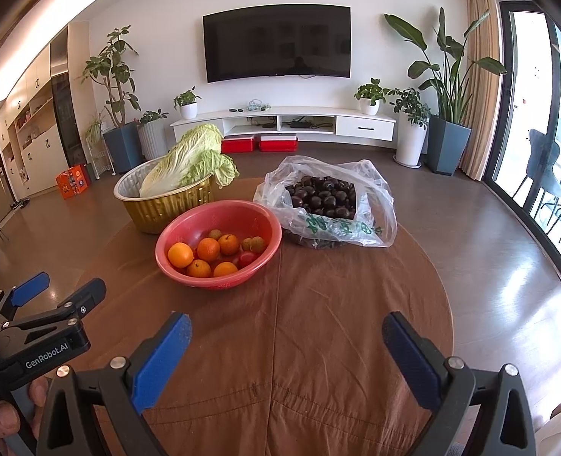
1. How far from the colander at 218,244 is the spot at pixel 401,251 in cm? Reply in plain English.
Roughly 31.8 cm.
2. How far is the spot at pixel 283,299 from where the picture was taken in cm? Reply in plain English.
It's about 31.1 cm away.
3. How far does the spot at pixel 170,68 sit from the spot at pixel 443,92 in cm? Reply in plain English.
Around 260.9 cm, point to point.
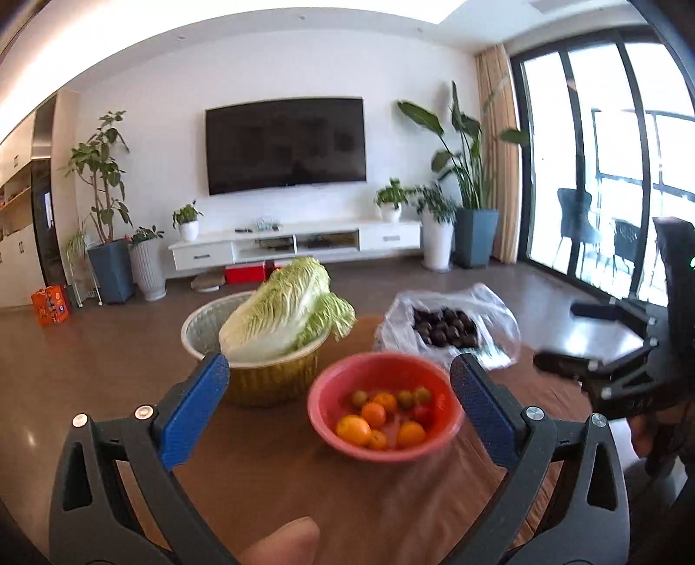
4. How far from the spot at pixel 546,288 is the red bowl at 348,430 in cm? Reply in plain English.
Roughly 238.4 cm.
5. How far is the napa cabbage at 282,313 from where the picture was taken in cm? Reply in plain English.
It's about 37.2 cm away.
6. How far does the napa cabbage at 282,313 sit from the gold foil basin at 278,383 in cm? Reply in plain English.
Around 9.8 cm, point to point.
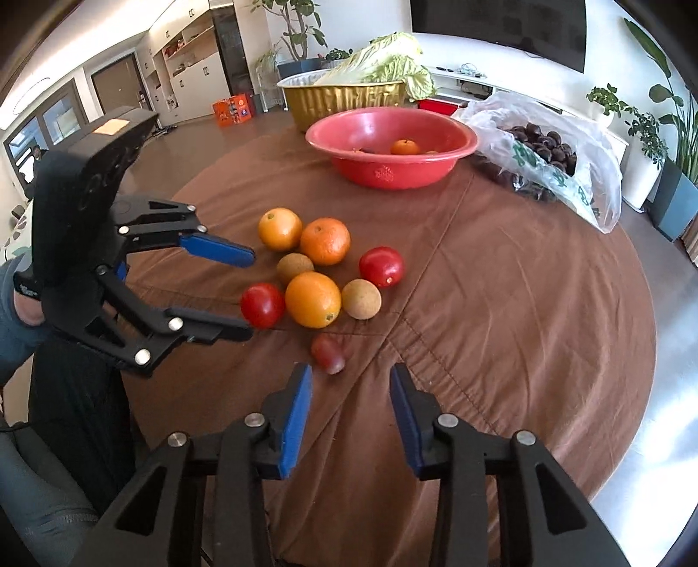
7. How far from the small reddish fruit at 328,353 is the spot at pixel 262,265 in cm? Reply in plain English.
Roughly 10.8 cm.
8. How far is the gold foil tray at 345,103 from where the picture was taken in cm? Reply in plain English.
It's about 32.2 cm away.
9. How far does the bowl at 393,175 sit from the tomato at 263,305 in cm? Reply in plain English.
Around 16.9 cm, point to point.
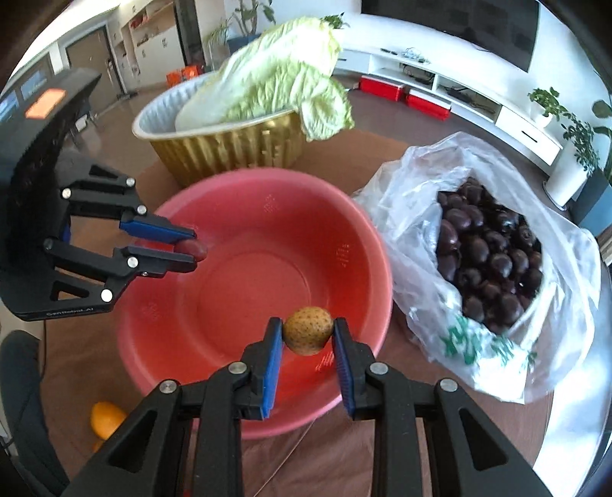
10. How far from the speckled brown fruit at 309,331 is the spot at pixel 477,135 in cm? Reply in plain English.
Roughly 206.5 cm.
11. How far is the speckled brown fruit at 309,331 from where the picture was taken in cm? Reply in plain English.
It's about 11.3 cm away.
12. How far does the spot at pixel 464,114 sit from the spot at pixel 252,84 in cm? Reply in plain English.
Around 202.1 cm, point to point.
